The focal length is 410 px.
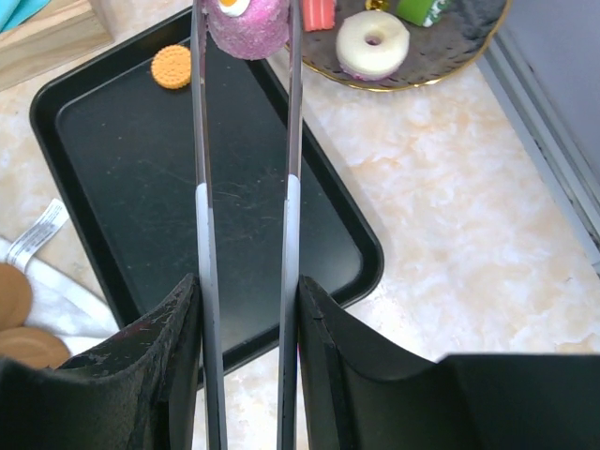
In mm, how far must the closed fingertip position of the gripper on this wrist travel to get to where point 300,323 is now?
29

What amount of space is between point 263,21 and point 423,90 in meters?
0.25

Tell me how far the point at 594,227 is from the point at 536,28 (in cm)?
21.6

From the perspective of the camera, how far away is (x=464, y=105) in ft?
1.37

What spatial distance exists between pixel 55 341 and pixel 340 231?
0.927 ft

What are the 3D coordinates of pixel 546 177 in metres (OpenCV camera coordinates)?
(0.236, -0.046, 0.410)

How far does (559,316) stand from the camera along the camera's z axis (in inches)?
14.92

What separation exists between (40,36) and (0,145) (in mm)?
125

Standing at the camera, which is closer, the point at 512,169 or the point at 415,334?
the point at 415,334

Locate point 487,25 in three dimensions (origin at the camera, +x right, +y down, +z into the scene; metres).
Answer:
(0.176, -0.187, 0.395)

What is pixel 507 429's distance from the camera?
3.3 cm

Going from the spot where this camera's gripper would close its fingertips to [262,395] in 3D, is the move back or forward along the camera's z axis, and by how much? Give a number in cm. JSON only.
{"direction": "forward", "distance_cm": 21.5}

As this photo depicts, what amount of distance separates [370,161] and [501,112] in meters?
0.14

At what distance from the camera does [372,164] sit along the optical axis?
40.6 centimetres

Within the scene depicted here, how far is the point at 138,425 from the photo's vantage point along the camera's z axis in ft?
0.19

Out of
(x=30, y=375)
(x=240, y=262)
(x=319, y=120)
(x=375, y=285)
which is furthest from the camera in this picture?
(x=319, y=120)

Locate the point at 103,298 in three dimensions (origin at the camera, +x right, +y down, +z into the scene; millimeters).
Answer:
(-191, 71, 377)

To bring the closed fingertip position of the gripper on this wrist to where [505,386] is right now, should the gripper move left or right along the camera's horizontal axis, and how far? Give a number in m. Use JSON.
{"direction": "right", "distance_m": 0.034}

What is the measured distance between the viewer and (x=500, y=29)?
0.48m

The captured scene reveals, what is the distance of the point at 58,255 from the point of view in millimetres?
386

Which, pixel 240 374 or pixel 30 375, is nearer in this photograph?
pixel 30 375

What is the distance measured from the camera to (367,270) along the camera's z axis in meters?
0.38

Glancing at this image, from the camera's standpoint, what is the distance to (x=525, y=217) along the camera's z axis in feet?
1.30

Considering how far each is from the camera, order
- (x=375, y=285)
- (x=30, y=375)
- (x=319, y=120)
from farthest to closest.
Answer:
(x=319, y=120)
(x=375, y=285)
(x=30, y=375)

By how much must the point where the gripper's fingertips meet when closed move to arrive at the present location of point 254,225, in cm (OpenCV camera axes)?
(-2.8, -2.1, 24.5)

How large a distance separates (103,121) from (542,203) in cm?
44.6
